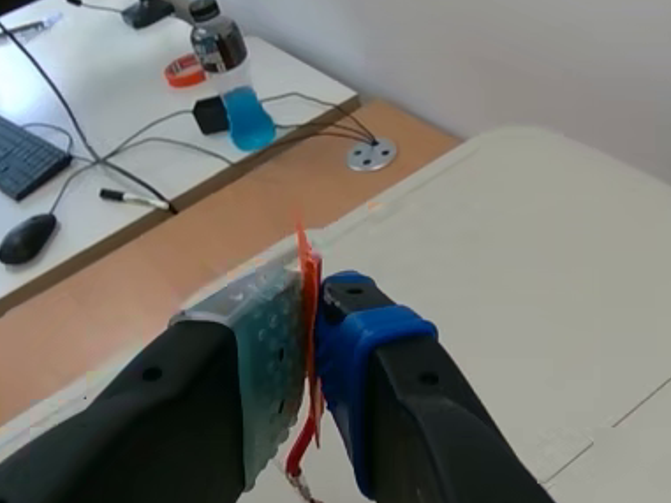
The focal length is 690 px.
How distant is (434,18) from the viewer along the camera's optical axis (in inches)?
34.16

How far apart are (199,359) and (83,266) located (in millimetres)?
947

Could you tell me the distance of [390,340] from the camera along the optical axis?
10.0 cm

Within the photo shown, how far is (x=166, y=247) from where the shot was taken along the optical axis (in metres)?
0.954

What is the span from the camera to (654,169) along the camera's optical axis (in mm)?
681

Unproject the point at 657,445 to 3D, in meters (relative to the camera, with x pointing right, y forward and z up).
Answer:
(0.174, 0.357, -0.105)

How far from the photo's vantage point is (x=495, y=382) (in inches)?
16.20

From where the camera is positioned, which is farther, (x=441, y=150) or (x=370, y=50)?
(x=370, y=50)

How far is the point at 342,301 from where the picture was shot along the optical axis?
0.371ft

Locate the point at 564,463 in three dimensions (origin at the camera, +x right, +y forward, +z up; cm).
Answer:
(12.5, 36.3, -11.6)

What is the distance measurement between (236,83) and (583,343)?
730mm

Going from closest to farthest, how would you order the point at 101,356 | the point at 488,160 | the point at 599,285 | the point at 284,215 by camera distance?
the point at 599,285, the point at 488,160, the point at 101,356, the point at 284,215

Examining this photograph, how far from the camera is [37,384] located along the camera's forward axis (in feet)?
2.694

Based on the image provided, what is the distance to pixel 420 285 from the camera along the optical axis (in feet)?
1.583

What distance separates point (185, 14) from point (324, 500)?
56.67 inches

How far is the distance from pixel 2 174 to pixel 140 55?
390mm

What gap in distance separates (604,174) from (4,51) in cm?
150.1

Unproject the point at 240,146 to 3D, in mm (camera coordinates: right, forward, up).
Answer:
(-143, 1065, 158)

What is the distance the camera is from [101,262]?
0.965 m

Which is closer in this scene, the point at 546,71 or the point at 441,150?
the point at 546,71

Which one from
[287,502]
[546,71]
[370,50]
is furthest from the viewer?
[370,50]

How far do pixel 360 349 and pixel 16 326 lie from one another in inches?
36.02
